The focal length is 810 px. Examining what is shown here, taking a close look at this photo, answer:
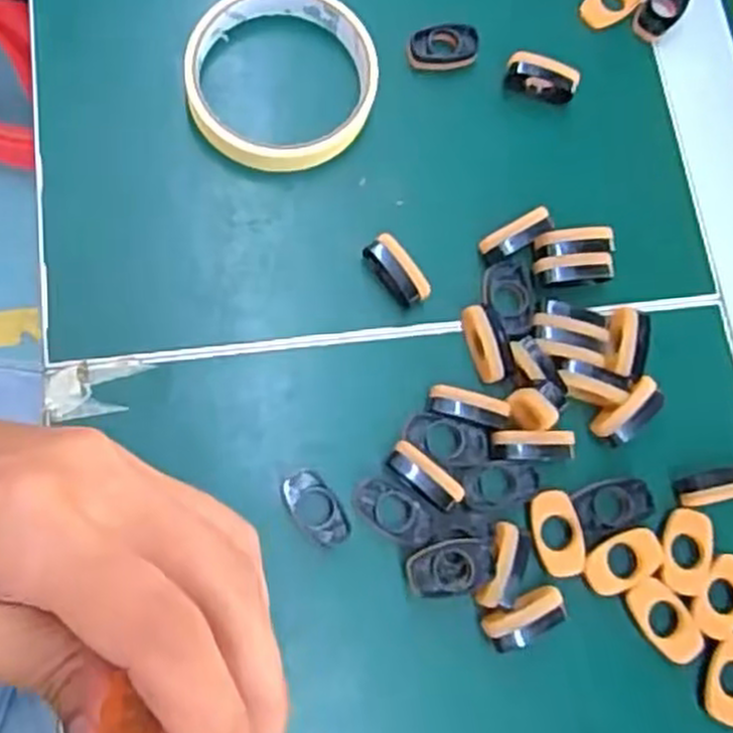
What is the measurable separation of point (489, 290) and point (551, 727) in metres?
0.175

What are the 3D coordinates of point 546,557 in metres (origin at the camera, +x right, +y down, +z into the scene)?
(0.070, 0.074, 0.341)

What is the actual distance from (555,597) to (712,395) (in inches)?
4.41

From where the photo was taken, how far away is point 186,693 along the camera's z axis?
0.511 ft

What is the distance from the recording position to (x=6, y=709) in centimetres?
40.5

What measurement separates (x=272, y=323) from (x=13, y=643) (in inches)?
7.44

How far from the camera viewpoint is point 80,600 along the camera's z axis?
0.157m

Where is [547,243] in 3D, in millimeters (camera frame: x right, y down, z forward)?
(77, -54, 355)

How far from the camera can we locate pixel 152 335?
33.6cm

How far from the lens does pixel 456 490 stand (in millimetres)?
333

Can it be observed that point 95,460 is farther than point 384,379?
No

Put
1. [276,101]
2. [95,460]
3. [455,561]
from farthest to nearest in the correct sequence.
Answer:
[276,101]
[455,561]
[95,460]

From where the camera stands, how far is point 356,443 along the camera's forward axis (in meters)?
0.342

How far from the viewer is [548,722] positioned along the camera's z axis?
13.47 inches

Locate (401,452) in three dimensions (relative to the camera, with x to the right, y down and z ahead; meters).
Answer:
(0.013, 0.033, 0.331)

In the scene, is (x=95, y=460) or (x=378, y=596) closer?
(x=95, y=460)

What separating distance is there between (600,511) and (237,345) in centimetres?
16.4

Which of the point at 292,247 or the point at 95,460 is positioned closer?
the point at 95,460

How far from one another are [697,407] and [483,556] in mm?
116

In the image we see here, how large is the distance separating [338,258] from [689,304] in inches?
6.23

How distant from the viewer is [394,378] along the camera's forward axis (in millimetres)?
350

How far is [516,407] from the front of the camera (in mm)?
340

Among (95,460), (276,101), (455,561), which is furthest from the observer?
(276,101)
